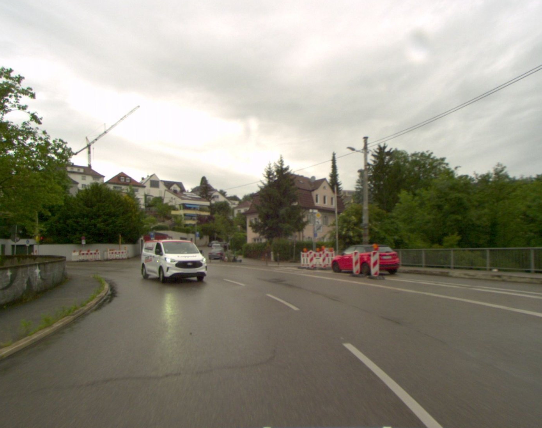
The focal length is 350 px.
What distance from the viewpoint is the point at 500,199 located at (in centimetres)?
3888

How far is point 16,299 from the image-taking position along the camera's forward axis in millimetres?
9190

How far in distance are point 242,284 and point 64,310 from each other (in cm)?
736

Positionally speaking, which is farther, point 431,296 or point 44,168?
point 44,168

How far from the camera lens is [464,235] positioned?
37.8 meters

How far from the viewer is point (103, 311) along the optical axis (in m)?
9.44

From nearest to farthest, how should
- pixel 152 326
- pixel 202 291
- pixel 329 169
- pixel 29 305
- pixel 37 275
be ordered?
pixel 152 326 < pixel 29 305 < pixel 37 275 < pixel 202 291 < pixel 329 169

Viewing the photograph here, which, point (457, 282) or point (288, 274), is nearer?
point (457, 282)

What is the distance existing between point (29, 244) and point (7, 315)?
37038mm

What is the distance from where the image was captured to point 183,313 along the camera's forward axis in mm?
8862

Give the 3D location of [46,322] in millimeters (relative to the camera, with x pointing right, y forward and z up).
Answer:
(-4401, 6727, -2126)

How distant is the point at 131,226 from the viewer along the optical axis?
46071mm

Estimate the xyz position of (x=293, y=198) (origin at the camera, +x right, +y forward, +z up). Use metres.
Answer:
(2.83, 44.56, 1.85)

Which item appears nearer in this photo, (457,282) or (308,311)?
(308,311)

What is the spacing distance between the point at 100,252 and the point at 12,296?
33214mm

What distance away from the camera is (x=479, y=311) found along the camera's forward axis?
305 inches

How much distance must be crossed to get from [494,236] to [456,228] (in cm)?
729

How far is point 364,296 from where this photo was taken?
1053 cm

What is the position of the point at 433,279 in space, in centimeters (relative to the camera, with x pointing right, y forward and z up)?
(677, 1467, -275)

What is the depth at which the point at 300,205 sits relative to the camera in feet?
146

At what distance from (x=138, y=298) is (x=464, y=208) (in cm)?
3678

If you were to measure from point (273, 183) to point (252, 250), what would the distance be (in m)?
9.03

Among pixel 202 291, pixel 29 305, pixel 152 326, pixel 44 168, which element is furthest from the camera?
pixel 44 168
